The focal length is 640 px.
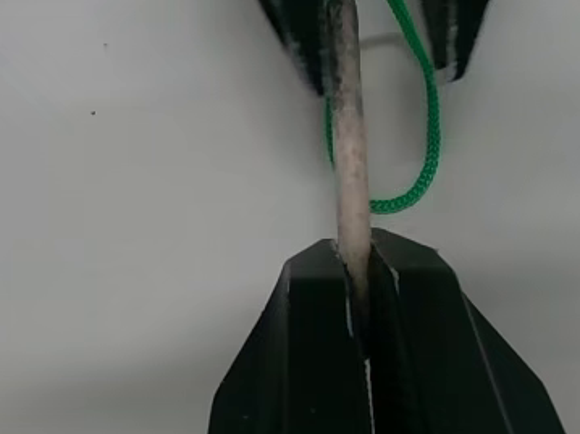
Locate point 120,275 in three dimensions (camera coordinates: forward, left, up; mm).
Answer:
(119, 32, -11)

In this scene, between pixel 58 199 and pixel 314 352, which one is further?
pixel 58 199

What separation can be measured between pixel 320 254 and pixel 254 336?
1.8 cm

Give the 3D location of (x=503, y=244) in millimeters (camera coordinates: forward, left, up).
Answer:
(120, -40, -5)

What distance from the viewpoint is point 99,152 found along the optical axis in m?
0.125

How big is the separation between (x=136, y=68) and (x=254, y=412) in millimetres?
86

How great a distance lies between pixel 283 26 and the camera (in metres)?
0.093

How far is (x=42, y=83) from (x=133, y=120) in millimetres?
21

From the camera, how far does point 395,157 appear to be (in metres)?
0.123

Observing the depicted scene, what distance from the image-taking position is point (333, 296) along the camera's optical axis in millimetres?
74

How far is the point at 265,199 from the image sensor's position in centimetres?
12.2

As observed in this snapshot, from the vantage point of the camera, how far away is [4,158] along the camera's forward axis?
0.408ft

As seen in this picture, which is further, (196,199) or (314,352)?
(196,199)

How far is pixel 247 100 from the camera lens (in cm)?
12.7

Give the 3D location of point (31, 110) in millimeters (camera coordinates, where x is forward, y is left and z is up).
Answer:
(127, 52, 22)

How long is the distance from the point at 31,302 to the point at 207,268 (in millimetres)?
33

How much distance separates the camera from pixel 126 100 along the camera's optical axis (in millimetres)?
127

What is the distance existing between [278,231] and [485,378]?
0.200ft

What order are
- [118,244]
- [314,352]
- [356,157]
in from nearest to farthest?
[314,352] → [356,157] → [118,244]

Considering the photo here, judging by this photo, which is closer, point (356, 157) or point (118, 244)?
point (356, 157)

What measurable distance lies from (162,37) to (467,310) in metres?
0.089

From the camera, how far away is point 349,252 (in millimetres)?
87

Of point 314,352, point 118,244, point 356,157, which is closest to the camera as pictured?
point 314,352
